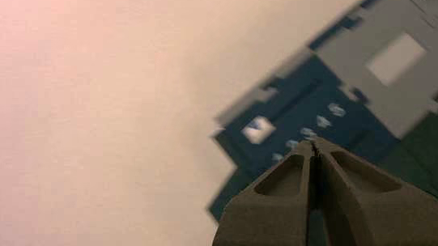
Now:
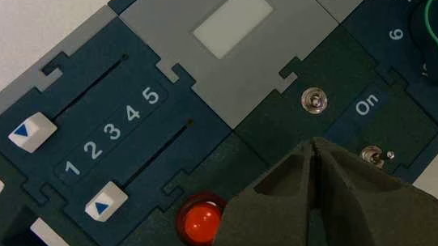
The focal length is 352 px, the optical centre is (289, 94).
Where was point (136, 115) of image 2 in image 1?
[327, 123]
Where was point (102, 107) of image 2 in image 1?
[302, 116]
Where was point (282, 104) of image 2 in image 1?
[437, 123]
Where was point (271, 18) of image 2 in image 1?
[424, 56]
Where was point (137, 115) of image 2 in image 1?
[328, 123]
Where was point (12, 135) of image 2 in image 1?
[243, 131]
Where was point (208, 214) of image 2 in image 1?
hidden
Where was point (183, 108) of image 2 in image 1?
[360, 120]
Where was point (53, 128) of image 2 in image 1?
[273, 128]
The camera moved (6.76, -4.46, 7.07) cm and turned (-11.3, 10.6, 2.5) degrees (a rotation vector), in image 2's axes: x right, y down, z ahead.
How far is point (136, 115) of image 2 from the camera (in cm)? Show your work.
Same point in image 1: (327, 123)
Lens distortion: small
Corrected for the turn = (327, 123) rotated by (11.3, -10.6, -2.5) degrees = (261, 53)
Disparity in x = 261 - 136 = 125 px
Pixels from centre = 261 - 289 = -28 px
Depth = (focal length * move right - pixels from centre * move ahead) / disparity = (352 * 6.76 - (-28) * 7.07) / 125 = (2379.52 - (-197.96)) / 125 = 2577.48 / 125 = 20.6 cm
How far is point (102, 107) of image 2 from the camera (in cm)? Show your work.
Same point in image 1: (302, 116)
Lens distortion: small
Corrected for the turn = (302, 116) rotated by (11.3, -10.6, -2.5) degrees = (236, 47)
Disparity in x = 236 - 102 = 134 px
Pixels from centre = 236 - 289 = -53 px
Depth = (focal length * move right - pixels from centre * move ahead) / disparity = (352 * 6.76 - (-53) * 7.07) / 134 = (2379.52 - (-374.71)) / 134 = 2754.23 / 134 = 20.6 cm
